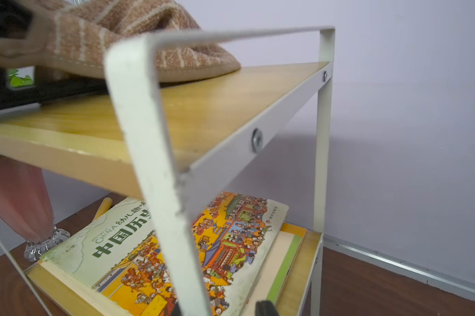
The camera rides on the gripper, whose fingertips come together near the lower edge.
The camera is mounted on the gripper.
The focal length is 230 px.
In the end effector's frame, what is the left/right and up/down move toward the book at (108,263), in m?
0.115 m to the left and 0.112 m down

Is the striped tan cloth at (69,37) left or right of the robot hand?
left

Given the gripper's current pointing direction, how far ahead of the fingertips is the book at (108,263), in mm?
125 mm

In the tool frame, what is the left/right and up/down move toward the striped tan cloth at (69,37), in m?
0.089 m to the left and 0.094 m up

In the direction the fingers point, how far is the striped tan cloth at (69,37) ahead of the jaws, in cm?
10.1 cm

